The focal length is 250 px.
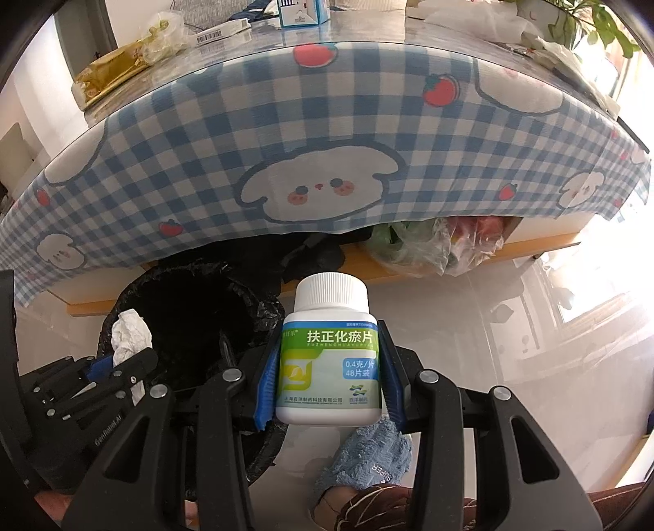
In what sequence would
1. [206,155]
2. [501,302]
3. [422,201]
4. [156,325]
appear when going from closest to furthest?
[206,155] < [422,201] < [156,325] < [501,302]

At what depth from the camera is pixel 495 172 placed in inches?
7.17

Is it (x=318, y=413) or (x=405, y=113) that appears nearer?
(x=318, y=413)

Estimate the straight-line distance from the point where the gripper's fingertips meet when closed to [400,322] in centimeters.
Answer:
39.8

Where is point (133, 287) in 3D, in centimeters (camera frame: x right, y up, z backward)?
(-26.6, -2.9, -25.7)

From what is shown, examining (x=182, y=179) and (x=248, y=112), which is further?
(x=182, y=179)

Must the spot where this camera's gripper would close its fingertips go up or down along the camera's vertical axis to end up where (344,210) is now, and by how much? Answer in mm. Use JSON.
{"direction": "up", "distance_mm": 84}

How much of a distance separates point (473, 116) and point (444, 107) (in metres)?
0.027

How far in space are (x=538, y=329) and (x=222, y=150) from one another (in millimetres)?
712

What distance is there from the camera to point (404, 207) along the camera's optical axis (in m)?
0.218

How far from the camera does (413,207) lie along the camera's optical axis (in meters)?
0.220

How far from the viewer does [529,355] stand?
43.9cm

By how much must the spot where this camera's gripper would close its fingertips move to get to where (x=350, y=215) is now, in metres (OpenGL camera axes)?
(0.014, 0.081, -0.089)

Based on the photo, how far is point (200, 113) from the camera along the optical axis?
113 mm

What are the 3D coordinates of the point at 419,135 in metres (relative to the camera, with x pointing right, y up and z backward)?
(0.059, 0.089, -0.149)

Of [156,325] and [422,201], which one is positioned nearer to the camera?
[422,201]

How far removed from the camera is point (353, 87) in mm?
116

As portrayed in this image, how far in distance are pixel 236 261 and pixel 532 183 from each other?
0.349m

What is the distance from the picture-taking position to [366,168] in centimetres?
17.3

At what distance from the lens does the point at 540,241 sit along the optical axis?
0.378 m

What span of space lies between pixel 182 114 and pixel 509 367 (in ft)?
2.180

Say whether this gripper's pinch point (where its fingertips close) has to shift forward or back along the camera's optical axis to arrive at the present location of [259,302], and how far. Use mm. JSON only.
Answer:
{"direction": "forward", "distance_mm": 101}

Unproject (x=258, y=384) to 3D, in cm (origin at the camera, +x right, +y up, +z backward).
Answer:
(-2.5, -3.9, -7.4)

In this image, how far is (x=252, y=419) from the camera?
2.39 inches

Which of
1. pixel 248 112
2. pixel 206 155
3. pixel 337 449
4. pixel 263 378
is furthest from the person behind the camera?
pixel 337 449

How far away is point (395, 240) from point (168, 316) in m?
0.350

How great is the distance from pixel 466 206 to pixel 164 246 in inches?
12.09
